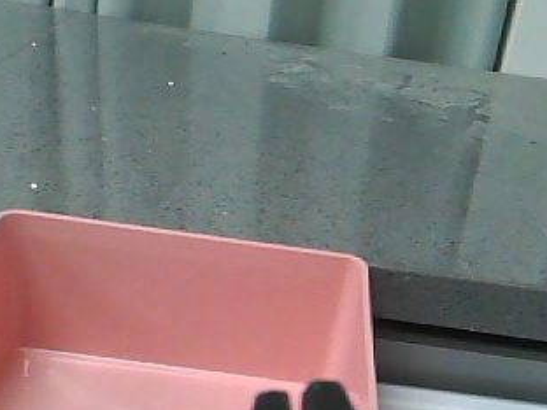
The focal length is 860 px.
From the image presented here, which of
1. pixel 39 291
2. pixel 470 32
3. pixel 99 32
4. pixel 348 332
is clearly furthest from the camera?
pixel 470 32

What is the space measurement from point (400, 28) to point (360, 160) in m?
0.50

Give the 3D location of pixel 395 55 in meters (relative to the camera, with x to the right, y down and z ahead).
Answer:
(0.174, -0.213, 1.219)

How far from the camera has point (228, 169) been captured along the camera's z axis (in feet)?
2.32

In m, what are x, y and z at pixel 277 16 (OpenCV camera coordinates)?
(0.006, -0.262, 1.200)

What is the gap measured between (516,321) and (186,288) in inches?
8.79

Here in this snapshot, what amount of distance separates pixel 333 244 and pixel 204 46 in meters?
0.58

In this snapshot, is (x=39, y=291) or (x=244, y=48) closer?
(x=39, y=291)

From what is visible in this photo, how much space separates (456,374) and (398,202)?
146mm

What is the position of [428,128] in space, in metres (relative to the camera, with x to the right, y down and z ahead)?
(0.160, -0.079, 0.879)

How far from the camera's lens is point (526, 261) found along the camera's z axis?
0.60 m

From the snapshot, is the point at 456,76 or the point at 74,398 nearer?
the point at 74,398

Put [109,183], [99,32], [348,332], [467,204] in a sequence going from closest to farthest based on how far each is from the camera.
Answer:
[348,332], [109,183], [467,204], [99,32]

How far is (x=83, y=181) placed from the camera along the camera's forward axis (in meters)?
0.65

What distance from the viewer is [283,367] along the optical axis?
58.7 cm

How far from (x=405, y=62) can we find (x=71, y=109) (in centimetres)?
52.3

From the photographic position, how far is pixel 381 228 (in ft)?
2.06

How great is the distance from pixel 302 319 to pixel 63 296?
16.0 centimetres

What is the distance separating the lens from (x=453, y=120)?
919mm

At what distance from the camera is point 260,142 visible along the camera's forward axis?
775mm

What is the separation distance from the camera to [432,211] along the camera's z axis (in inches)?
26.42

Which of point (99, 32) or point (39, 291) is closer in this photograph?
point (39, 291)

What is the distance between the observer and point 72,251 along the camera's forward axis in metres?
0.56
